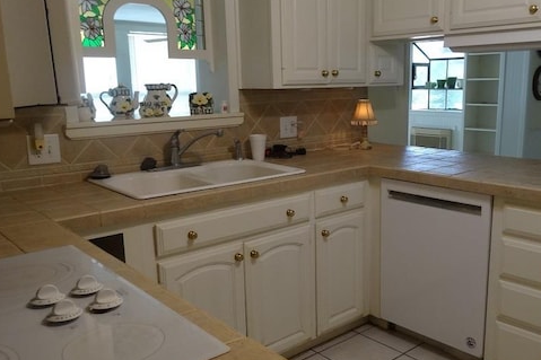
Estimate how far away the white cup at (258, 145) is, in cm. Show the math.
Edge pixels: (258, 133), (258, 160)
Real size ≈ 13.8 cm
Size in pixels = 160 − 133 = 27 px
Focal length ≈ 500 px
Depth = focal length × real size / size in pixels = 500 × 13.8 / 27 = 255.6 cm
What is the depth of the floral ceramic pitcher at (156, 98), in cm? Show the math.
Edge pixels: (140, 101), (174, 101)
Real size ≈ 16.0 cm
Size in pixels = 174 − 140 = 34 px
Depth = focal length × real size / size in pixels = 500 × 16.0 / 34 = 235.3 cm
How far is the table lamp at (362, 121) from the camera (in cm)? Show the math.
Edge pixels: (369, 99), (358, 147)
Real size ≈ 27.9 cm
Size in pixels = √((369 − 358)² + (147 − 99)²) = 49 px
Depth = focal length × real size / size in pixels = 500 × 27.9 / 49 = 284.7 cm
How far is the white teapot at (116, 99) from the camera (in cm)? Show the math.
Edge pixels: (99, 99), (139, 99)
Real size ≈ 18.2 cm
Size in pixels = 139 − 99 = 40 px
Depth = focal length × real size / size in pixels = 500 × 18.2 / 40 = 227.5 cm
